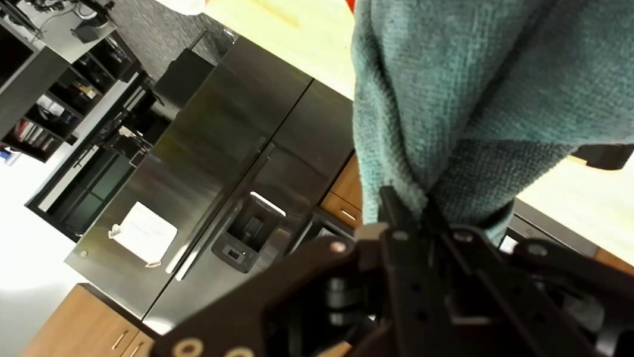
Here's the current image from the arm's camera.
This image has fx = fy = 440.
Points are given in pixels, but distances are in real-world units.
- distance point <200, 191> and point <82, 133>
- about 4.11m
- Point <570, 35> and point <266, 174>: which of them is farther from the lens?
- point <266, 174>
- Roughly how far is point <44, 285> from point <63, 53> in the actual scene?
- about 2.49m
